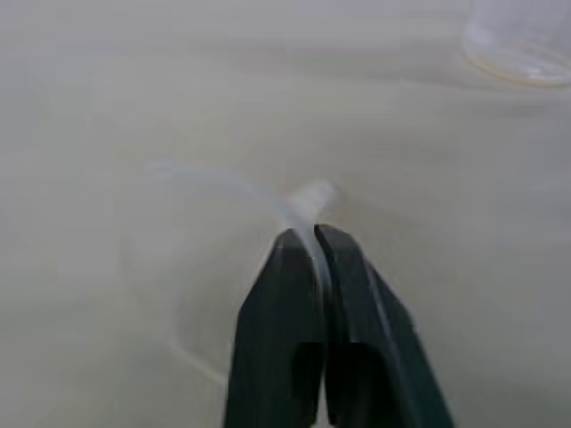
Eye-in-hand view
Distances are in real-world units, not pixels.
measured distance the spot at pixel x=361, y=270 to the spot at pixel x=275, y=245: 2.0 centimetres.
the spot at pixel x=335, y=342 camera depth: 6.1 centimetres.
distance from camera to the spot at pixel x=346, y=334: 5.8 centimetres.
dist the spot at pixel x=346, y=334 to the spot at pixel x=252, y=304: 1.8 centimetres.
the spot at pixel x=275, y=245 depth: 7.9 centimetres.
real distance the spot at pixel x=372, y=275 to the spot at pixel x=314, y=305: 1.5 centimetres.
